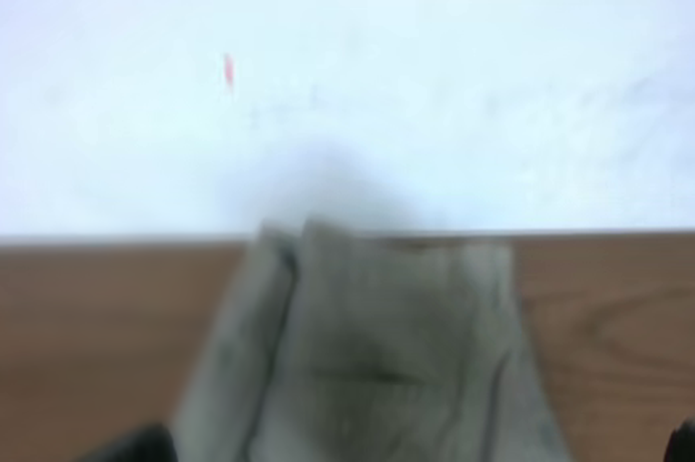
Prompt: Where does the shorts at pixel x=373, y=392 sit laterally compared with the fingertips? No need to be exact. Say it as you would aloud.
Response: Left by three centimetres.

